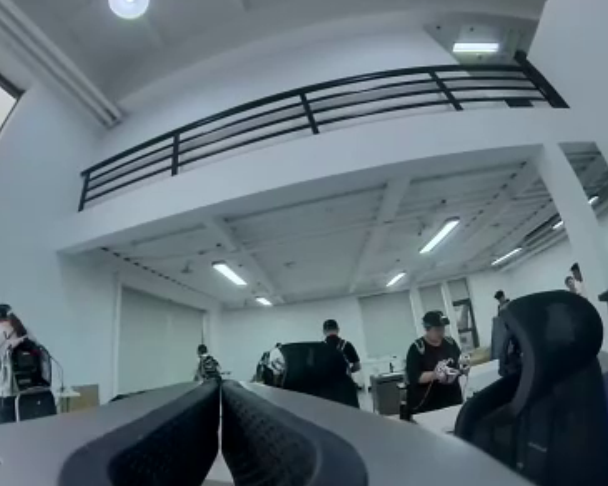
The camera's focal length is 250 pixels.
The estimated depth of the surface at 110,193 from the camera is 2.4 m.
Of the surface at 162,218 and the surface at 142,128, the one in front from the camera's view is the surface at 162,218.
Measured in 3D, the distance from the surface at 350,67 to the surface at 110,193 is 3.3 m.
